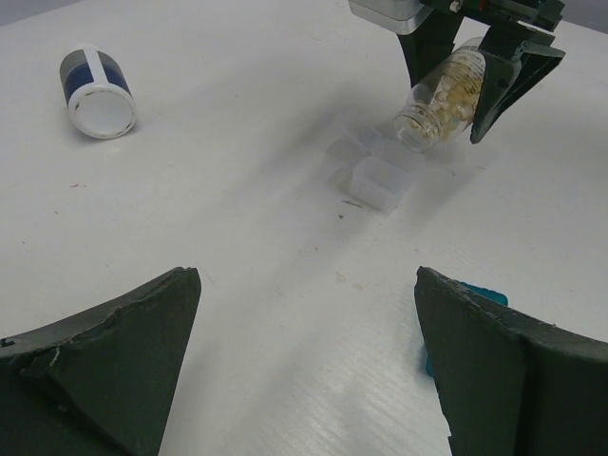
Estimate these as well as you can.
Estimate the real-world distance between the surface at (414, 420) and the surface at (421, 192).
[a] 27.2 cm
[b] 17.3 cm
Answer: [b]
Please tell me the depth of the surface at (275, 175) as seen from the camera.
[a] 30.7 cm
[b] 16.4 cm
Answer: [a]
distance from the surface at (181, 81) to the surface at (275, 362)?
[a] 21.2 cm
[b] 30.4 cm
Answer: [b]
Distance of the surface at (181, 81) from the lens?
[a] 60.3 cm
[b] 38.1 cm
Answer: [b]
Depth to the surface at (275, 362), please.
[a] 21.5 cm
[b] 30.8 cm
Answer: [a]
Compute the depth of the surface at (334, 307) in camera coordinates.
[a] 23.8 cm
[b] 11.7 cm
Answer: [a]
